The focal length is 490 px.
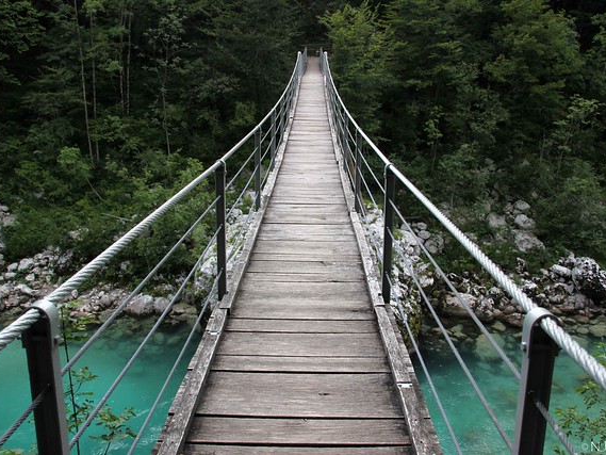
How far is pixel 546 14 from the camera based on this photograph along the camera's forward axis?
53.6ft

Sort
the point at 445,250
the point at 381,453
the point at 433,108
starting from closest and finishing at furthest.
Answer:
the point at 381,453
the point at 445,250
the point at 433,108

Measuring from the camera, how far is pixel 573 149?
18295mm

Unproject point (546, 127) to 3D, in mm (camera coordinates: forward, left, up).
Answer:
(18681, -9352, 3838)

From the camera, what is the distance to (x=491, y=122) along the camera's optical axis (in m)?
16.3

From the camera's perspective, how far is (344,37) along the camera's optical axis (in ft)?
52.9

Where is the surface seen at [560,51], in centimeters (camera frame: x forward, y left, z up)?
(1694, -896, 611)

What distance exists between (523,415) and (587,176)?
17679 mm

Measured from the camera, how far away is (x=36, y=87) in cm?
1707

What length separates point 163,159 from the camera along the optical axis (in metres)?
15.7

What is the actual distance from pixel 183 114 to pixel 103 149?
3.02m

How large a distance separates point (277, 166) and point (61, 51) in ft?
37.2

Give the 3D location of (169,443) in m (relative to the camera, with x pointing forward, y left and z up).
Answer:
(2.12, 0.57, -0.93)

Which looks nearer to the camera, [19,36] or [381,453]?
[381,453]

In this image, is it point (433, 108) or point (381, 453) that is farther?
point (433, 108)

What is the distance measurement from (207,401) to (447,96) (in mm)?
17438

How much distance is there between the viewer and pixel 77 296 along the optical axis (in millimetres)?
11891

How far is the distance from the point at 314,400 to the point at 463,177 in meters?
14.6

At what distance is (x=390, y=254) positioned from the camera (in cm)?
346

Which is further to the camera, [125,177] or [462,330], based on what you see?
[125,177]

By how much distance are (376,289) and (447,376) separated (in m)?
6.21

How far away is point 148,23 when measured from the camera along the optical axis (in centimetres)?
1780

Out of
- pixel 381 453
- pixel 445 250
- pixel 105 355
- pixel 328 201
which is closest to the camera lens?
pixel 381 453
